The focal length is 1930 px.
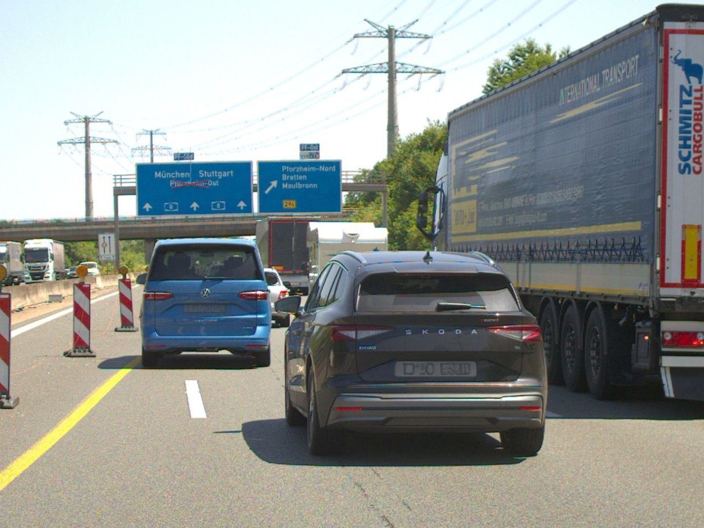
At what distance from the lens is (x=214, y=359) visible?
29314 mm

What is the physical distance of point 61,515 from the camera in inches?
455

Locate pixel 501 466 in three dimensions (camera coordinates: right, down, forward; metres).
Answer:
(1.11, 1.49, 14.35)

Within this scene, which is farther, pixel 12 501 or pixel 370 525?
pixel 12 501

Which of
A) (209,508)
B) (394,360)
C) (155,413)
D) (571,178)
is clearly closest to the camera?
(209,508)

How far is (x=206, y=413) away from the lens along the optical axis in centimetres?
1893

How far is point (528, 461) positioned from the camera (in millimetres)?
14729

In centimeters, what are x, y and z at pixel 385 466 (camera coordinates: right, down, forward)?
(24, 148, 1422)

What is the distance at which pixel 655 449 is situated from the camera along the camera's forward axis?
51.3 ft

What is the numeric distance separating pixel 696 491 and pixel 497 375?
1727 millimetres

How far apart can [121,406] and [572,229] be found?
659 centimetres

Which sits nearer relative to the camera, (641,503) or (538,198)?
(641,503)

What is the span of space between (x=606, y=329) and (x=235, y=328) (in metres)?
6.94

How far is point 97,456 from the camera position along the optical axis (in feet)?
48.5

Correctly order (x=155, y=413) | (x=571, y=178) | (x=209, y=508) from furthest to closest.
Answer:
(x=571, y=178)
(x=155, y=413)
(x=209, y=508)

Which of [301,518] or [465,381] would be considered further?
[465,381]

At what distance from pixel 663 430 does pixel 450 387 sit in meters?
4.11

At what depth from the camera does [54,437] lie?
53.6ft

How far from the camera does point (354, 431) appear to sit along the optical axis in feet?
46.2

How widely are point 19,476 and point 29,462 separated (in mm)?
832

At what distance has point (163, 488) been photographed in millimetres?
12667

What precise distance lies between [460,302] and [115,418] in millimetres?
5464

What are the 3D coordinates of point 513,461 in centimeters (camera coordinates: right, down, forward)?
(122, 148, 1464)
